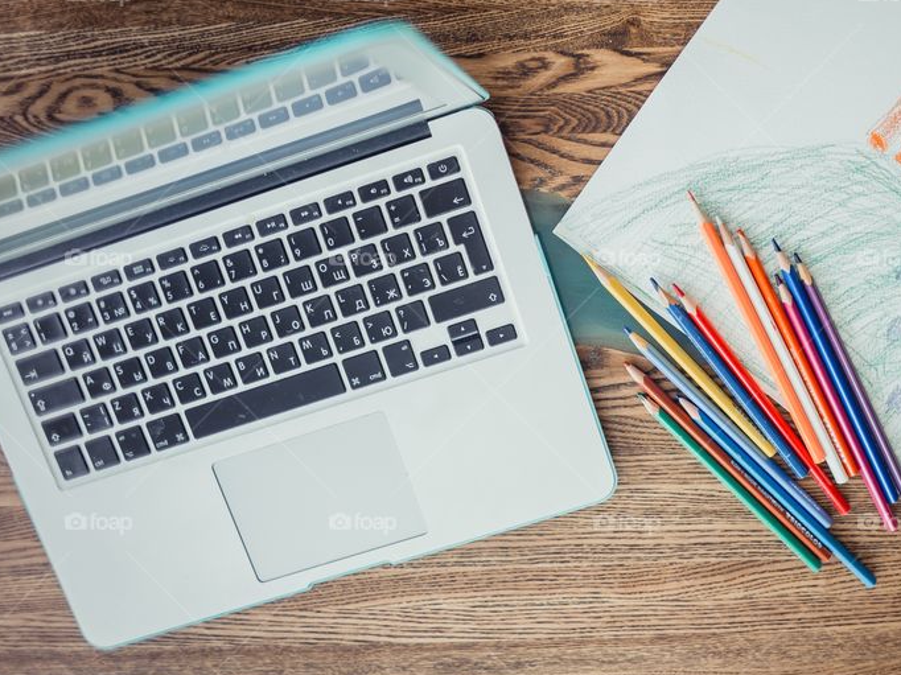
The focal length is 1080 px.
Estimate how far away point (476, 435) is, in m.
0.62
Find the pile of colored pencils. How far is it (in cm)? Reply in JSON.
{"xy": [749, 412], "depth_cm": 63.4}
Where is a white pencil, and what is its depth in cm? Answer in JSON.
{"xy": [782, 350], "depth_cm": 62.7}
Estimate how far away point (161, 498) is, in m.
0.63
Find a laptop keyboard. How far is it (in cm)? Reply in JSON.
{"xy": [258, 319], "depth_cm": 60.5}
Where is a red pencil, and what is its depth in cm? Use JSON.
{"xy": [758, 395], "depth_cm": 63.7}
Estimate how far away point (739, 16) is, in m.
0.62
